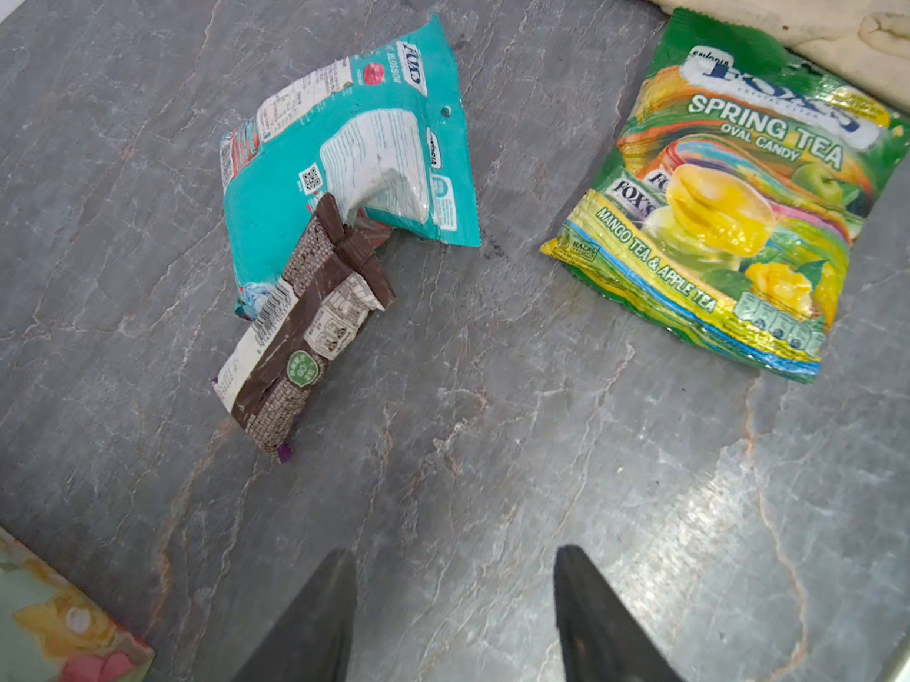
### If the gripper swept sideways toward the cream glove, which of its sides, right or left, would the gripper reach first, as seen from the camera?
left

### If an object at the centre and the cream glove were listed from left to right, would the cream glove be listed after or before the centre object?
after

